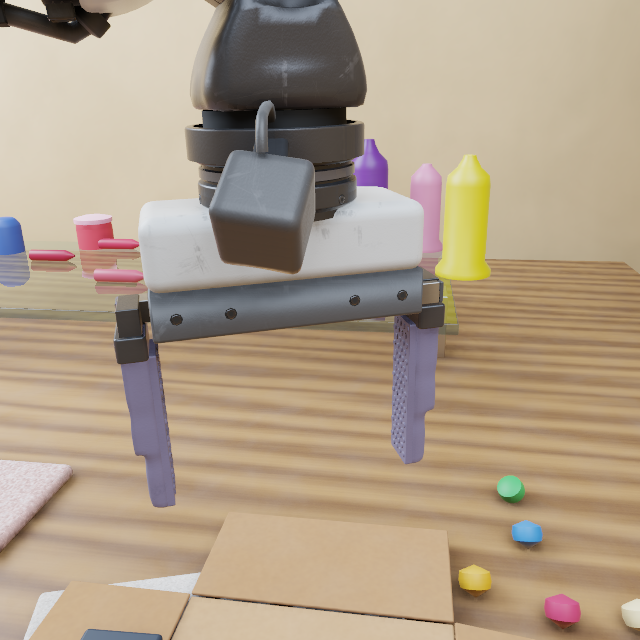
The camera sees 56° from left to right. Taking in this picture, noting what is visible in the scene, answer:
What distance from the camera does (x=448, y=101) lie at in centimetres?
148.7

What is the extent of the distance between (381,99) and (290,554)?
1273 millimetres

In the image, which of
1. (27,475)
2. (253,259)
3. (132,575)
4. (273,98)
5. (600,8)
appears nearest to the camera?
(253,259)

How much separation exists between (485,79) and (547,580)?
1275mm

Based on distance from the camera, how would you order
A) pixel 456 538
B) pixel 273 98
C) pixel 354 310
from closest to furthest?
pixel 273 98
pixel 354 310
pixel 456 538

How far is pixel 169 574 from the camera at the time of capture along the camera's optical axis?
50.3 cm

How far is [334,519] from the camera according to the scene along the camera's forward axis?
0.567m

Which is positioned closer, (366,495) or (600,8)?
(366,495)

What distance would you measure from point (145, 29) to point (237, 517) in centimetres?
141.1

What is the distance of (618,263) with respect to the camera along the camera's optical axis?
4.717 ft

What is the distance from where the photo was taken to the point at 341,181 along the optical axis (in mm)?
225

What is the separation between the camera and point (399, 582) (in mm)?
469

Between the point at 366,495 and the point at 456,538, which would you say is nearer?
the point at 456,538

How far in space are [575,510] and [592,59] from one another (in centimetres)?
122.2

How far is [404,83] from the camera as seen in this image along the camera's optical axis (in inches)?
58.60

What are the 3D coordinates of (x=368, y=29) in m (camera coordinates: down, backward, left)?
(-0.711, -1.460, -0.119)

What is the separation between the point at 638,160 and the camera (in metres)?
1.466

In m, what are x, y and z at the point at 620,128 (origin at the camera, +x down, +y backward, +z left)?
(-0.465, -1.448, -0.729)

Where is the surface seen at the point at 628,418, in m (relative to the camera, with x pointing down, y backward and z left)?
(0.122, -0.737, -0.381)

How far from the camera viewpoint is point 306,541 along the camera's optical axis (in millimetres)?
515

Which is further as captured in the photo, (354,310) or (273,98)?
(354,310)

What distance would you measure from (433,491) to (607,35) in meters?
1.271

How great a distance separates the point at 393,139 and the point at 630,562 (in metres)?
1.232
